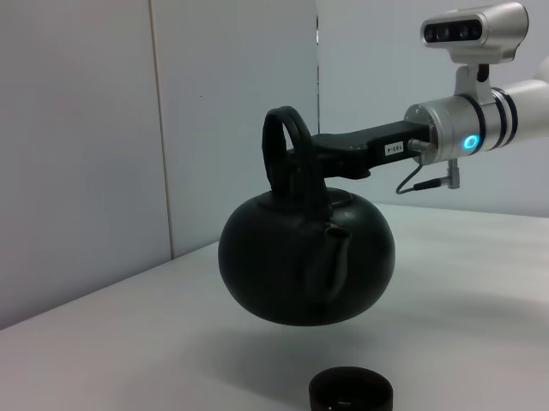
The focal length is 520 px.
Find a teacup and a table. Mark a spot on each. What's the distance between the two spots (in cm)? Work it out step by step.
Teacup: at (349, 391), depth ≈ 34.3 cm
Table: at (128, 342), depth ≈ 46.4 cm
Gap in the image plane ≈ 17.7 cm
Depth gap = 46.4 - 34.3 = 12.1 cm
Straight-line distance = √(gap in the image plane² + depth gap²) = √(17.7² + 12.1²) = 21.4 cm
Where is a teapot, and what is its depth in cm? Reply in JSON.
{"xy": [305, 261], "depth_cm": 32.7}
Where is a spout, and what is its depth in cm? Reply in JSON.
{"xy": [331, 258], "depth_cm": 32.3}
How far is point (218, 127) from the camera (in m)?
0.744
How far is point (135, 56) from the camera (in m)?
0.604
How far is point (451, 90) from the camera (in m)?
0.853
